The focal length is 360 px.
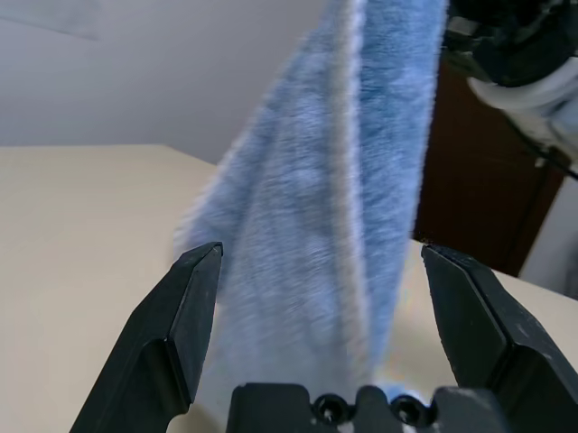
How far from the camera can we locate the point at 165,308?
84 millimetres

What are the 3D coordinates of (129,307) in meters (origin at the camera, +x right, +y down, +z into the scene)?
(-0.164, 0.091, 0.364)

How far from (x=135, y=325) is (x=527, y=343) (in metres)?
0.084

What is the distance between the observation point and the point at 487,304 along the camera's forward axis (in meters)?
0.086

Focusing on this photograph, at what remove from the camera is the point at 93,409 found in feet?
0.200

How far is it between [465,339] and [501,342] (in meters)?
0.015

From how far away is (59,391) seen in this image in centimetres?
26.3

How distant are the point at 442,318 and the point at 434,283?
0.037ft

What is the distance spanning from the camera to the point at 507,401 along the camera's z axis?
3.04 inches

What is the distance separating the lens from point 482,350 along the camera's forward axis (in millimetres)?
84

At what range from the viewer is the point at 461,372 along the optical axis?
0.301 feet

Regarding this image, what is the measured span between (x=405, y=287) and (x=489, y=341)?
482mm

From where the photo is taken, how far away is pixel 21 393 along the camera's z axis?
25.6cm

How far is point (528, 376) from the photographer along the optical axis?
7.4cm

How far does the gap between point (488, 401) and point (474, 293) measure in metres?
0.034

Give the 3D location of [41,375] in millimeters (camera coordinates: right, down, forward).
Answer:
(-190, 121, 272)

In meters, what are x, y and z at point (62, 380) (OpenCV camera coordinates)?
(-0.174, 0.124, 0.272)

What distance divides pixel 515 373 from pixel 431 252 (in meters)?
0.045
